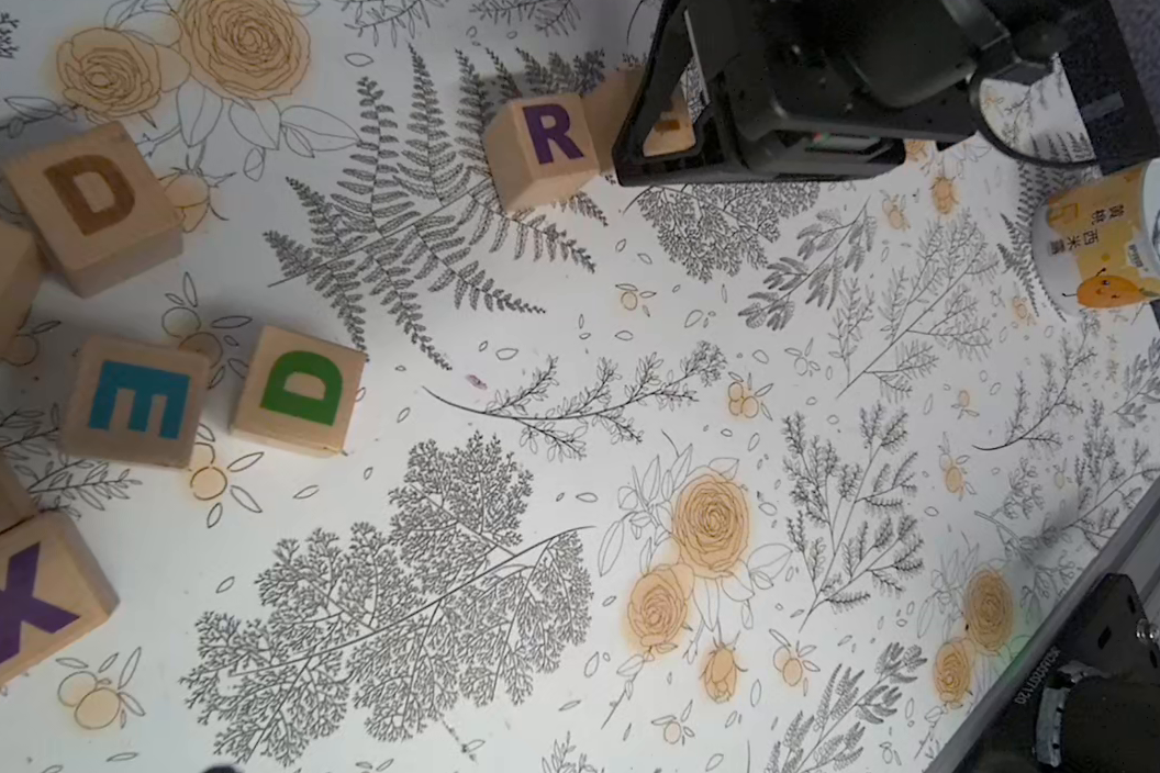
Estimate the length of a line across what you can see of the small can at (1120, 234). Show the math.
Actual size: about 6.9 cm
Endpoints: (1102, 178), (1143, 302)
Size in pixels = sqrt((1143 - 1102)^2 + (302 - 178)^2) = 131 px
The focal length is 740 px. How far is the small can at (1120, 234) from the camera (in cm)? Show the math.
Depth = focal length * actual size / size in pixels = 740 * 6.9 / 131 = 39.0 cm
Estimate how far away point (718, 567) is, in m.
0.307
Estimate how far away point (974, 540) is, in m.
0.387
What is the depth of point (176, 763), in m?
0.209
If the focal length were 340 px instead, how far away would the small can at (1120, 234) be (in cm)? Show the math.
Depth = focal length * actual size / size in pixels = 340 * 6.9 / 131 = 17.9 cm
